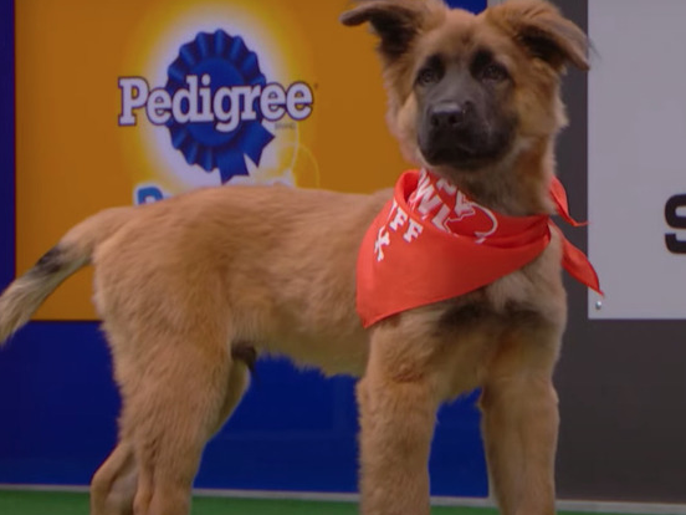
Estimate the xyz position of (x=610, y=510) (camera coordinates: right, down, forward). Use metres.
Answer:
(1.23, 1.16, 6.47)

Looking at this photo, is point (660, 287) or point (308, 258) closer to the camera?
point (308, 258)

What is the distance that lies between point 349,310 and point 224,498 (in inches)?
98.8

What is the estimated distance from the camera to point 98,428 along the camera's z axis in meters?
7.26

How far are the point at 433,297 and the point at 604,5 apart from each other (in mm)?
2676

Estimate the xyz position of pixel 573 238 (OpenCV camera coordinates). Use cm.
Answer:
(106, -9, 649)

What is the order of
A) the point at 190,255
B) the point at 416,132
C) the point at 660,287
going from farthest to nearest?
the point at 660,287 > the point at 190,255 > the point at 416,132

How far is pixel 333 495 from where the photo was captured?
6.91m

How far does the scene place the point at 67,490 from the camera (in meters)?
7.29

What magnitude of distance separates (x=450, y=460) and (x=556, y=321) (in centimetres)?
251

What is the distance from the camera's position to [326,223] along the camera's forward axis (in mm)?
5078

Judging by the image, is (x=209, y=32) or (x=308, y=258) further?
(x=209, y=32)

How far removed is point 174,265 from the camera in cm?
503

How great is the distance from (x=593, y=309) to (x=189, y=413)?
2.35m

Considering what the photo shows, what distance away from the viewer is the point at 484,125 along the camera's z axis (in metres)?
4.10

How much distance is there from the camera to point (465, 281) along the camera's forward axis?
14.0ft

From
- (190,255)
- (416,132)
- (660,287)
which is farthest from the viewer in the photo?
(660,287)

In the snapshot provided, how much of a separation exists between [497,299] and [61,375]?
11.9 feet

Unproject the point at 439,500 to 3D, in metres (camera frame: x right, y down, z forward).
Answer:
(0.46, 1.17, 6.78)

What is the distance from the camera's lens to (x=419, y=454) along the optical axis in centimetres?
423

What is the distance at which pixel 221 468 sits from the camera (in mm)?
7121

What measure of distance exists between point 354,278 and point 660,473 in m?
2.29
